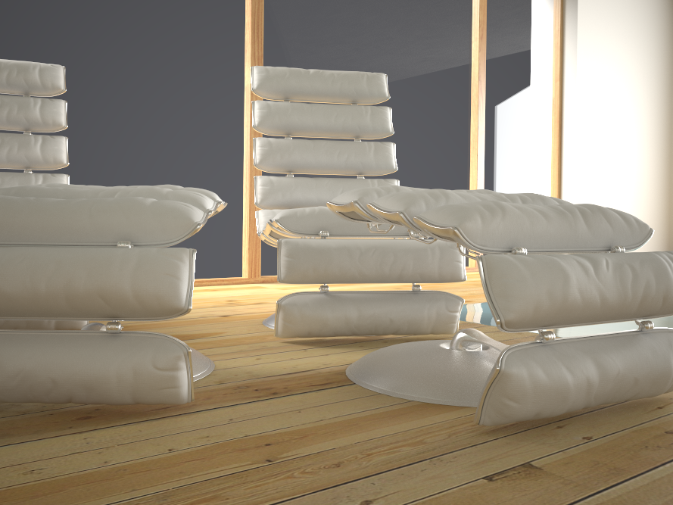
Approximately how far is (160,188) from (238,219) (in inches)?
84.9

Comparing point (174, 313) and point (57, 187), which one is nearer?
point (174, 313)

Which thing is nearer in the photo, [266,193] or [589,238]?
[589,238]

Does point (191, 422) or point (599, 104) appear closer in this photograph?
point (191, 422)

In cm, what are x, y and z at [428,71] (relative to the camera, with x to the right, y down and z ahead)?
(62, -122, 450)

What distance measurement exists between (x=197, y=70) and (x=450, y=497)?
2992mm

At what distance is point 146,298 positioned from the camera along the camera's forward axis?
1.17 meters

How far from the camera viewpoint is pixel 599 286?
1.19 m

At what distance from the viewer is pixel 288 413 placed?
124cm

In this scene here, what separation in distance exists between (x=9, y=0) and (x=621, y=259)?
9.14 ft

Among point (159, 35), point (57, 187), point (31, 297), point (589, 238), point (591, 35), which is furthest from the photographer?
point (591, 35)

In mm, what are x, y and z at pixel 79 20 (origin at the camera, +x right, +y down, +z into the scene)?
(-1202, -1088, 3072)

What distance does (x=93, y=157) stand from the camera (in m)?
3.15

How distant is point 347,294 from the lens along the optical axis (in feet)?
6.46

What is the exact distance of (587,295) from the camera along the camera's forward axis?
1.17 m

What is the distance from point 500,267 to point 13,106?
209 centimetres

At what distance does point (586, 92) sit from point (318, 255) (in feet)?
14.0

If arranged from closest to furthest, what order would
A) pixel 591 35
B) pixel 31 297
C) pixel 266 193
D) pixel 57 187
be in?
pixel 31 297 → pixel 57 187 → pixel 266 193 → pixel 591 35

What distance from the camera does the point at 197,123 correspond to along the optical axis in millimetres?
3469

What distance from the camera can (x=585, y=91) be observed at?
5376 mm

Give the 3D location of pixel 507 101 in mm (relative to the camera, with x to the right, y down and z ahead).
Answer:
(1279, -1134, 5018)

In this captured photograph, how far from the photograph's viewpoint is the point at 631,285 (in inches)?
49.0

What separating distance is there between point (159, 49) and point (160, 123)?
1.22 ft
